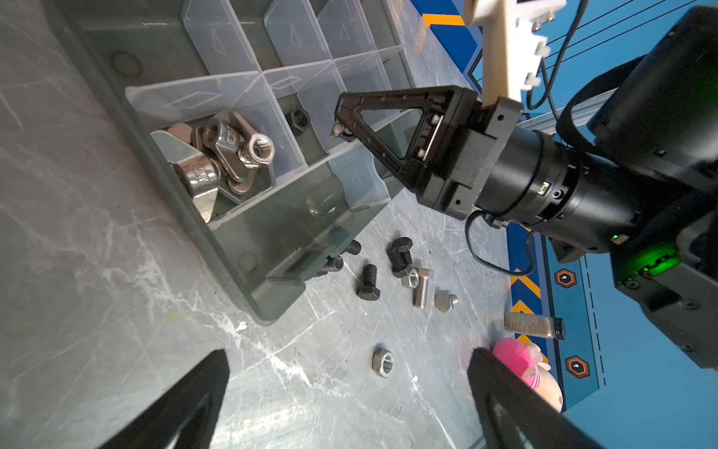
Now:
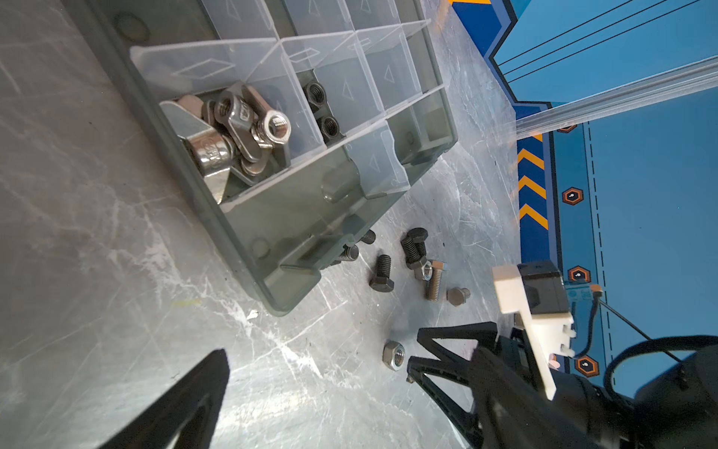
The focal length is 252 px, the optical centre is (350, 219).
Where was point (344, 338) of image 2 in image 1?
[333, 347]
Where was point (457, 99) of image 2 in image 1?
hidden
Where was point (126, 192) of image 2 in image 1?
[119, 214]
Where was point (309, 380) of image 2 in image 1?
[299, 389]
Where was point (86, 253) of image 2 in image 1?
[82, 272]
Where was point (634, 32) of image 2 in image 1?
[598, 49]
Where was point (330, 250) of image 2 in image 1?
[315, 261]
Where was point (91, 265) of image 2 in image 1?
[86, 283]
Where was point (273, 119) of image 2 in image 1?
[257, 141]
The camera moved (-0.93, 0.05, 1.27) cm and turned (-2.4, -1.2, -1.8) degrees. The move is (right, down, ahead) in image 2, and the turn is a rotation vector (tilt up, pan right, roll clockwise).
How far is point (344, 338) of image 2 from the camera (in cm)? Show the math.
In image 1: (333, 347)
Lens distortion: small, but non-square pixels can throw off triangulation
Depth by eye ≈ 23.7 cm
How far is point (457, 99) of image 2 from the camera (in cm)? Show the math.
In image 1: hidden, so can't triangulate
Depth by eye ≈ 45.3 cm
